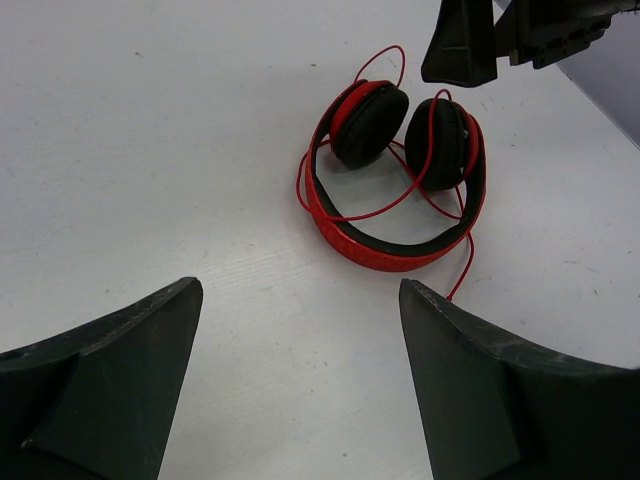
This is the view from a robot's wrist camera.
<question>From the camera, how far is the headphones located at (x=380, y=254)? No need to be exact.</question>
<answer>33 centimetres, roughly.</answer>
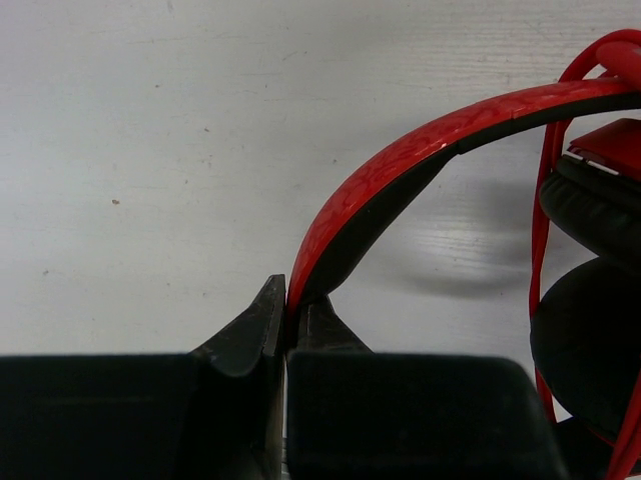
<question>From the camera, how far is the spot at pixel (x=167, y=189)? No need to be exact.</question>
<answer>30 centimetres, roughly.</answer>
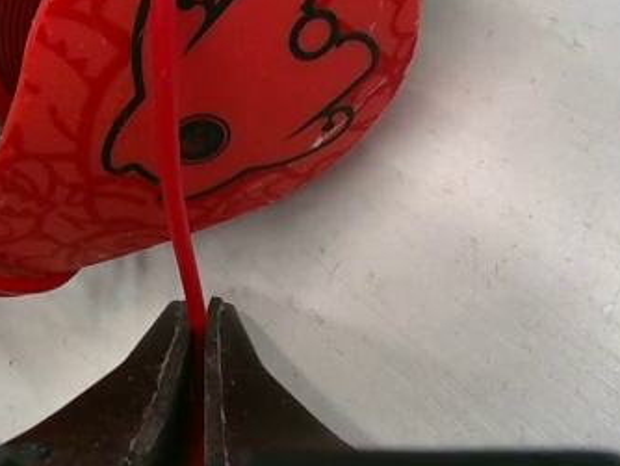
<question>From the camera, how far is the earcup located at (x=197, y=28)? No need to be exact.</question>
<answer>9 centimetres, roughly.</answer>
